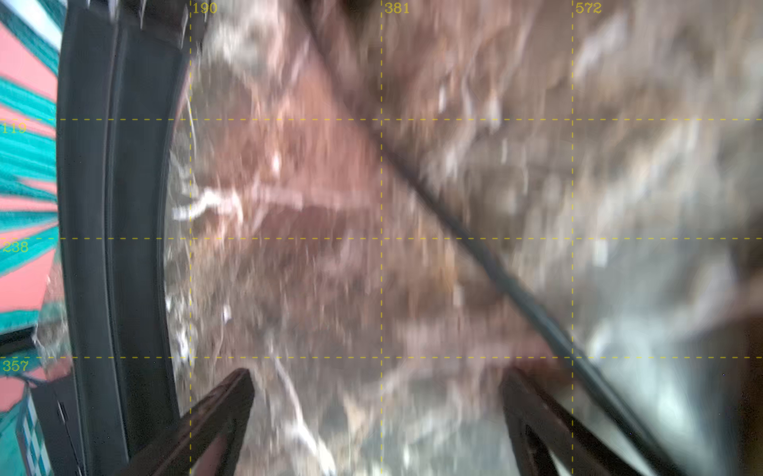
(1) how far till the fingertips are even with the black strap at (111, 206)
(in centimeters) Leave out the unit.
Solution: 13.8
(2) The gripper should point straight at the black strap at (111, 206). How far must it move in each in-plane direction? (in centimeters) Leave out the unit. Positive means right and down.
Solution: (-21.1, -0.8)
